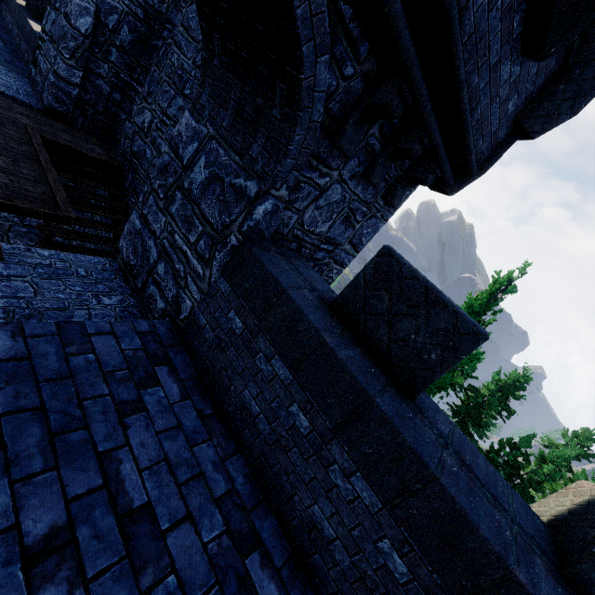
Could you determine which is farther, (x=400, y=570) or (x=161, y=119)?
(x=161, y=119)

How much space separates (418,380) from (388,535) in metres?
1.33

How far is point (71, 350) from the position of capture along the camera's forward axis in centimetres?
301

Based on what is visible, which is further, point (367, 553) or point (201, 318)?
point (201, 318)

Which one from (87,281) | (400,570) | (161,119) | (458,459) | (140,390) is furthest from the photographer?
(161,119)

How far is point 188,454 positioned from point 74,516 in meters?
0.98

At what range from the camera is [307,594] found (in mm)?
2707

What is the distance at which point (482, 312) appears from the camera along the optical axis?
27.3 feet

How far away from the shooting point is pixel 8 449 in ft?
7.09

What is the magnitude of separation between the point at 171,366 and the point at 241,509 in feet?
5.73

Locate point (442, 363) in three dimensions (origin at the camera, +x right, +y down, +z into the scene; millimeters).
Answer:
(1402, 632, 2867)

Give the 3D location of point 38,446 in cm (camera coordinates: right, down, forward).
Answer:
(-199, 114, 228)

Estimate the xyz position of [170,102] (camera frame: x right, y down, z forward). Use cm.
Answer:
(-312, -480, 732)

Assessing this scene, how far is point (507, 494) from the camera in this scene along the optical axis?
2.83 metres

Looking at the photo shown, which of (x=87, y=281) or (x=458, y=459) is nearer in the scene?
(x=458, y=459)

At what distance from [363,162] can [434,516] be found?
396 cm

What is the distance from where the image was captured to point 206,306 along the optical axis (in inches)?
151

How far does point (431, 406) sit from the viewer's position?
329 cm

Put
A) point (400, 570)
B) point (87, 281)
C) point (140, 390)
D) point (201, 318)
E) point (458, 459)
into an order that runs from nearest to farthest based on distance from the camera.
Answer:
point (400, 570)
point (458, 459)
point (140, 390)
point (201, 318)
point (87, 281)

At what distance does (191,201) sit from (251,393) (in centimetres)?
267

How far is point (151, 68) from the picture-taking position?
791cm

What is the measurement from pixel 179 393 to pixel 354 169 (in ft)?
11.9

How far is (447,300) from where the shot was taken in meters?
2.88
